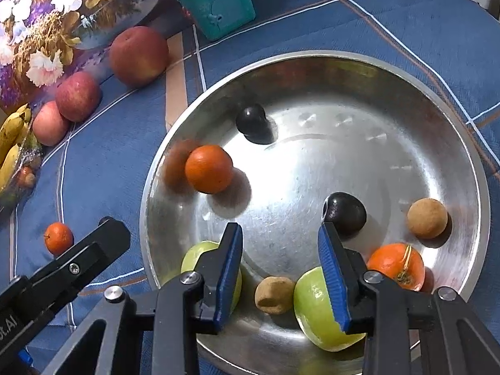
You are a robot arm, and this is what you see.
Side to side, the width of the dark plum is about 0.026 m.
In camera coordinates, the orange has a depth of 0.170 m.
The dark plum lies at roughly 0.199 m from the camera.
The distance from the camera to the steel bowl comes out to 0.189 m.
